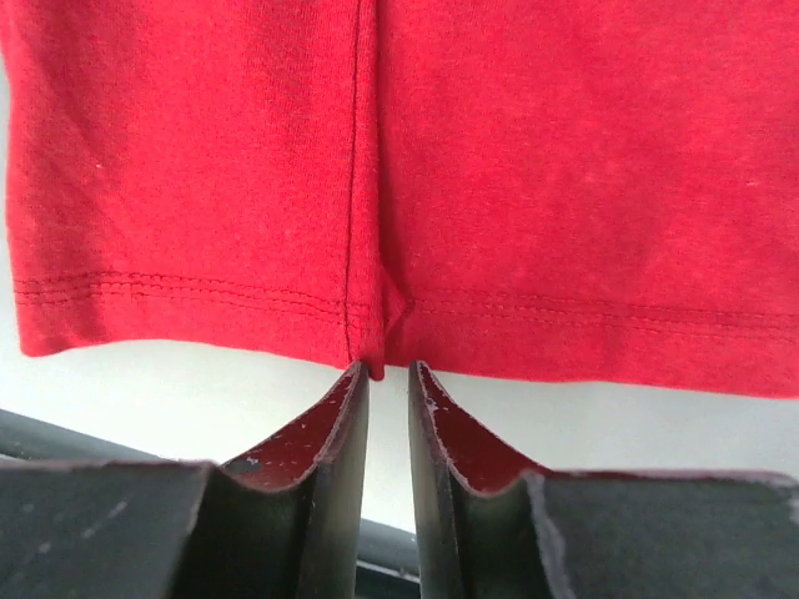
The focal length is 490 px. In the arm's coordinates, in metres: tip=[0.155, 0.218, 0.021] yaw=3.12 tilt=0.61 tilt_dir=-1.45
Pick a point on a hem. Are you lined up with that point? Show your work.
Hem: pixel (375, 318)
Where the gripper would land if lowered straight down: (388, 364)
Offset right in the picture ≈ -0.004 m
Offset up in the picture ≈ 0.016 m
Picture right, in the arm's axes = (cos(yaw), sin(yaw)) = (cos(3.12), sin(3.12)) = (-1.000, 0.022)
Picture up, in the arm's axes = (-sin(yaw), cos(yaw)) = (-0.022, -1.000)
Move = offset right × picture right + offset up × picture up = -0.004 × (-1.000, 0.022) + 0.016 × (-0.022, -1.000) = (0.004, -0.016) m
Target = tip + move = (0.155, 0.218) + (0.004, -0.016) = (0.159, 0.202) m
Distance to move = √(0.004² + (-0.016)²) = 0.016 m
Lined up (within 0.02 m)? 0.016 < 0.02, so yes
